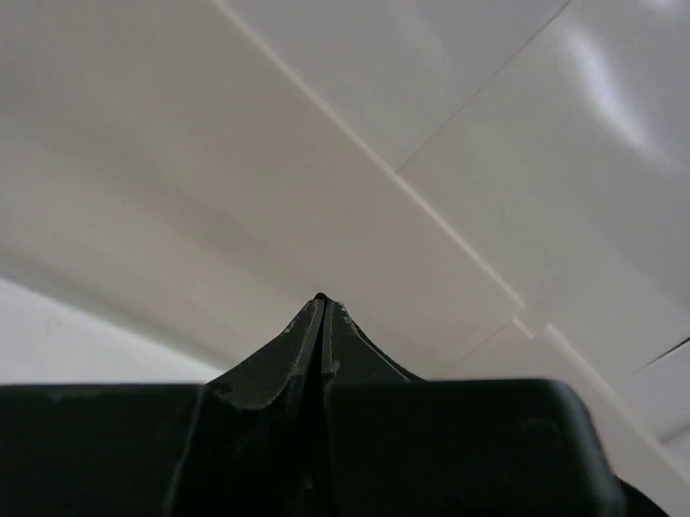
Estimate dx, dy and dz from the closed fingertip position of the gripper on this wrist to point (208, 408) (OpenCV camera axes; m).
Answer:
(-0.006, -0.005, -0.116)

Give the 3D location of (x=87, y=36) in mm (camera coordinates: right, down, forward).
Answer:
(-324, -297, 540)

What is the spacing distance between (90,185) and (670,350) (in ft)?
4.456

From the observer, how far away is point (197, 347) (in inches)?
34.22

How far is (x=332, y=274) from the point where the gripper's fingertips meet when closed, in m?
0.694

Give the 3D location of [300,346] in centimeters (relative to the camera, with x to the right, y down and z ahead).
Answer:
(-0.9, 1.9, 9.9)

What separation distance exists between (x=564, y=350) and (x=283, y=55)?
889 mm

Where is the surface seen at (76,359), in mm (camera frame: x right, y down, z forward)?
(-417, 151, 664)

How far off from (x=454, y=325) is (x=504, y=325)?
0.141m

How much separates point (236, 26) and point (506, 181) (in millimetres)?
554

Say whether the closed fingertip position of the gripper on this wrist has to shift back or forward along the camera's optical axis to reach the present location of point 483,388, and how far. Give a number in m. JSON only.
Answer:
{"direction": "back", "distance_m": 0.116}

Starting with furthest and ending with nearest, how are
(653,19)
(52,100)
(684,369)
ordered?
(684,369), (653,19), (52,100)

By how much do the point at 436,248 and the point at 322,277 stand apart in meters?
0.242

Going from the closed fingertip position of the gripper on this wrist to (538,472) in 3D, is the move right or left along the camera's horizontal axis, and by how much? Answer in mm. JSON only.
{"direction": "right", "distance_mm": 19}

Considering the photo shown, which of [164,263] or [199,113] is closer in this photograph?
[199,113]

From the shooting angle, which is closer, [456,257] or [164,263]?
[164,263]

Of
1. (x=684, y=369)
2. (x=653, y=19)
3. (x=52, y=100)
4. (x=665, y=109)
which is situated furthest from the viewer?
(x=684, y=369)

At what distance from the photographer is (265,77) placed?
0.617 m

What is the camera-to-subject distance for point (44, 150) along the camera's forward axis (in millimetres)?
603

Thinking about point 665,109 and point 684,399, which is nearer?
point 665,109

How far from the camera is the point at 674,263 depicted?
3.117 ft

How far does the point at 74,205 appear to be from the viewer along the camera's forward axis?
655 millimetres

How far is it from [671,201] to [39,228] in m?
1.194

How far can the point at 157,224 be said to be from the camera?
70.3 cm

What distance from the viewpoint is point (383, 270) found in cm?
86.8

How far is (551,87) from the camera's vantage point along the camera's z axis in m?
0.732

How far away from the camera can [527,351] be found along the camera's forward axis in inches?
39.49
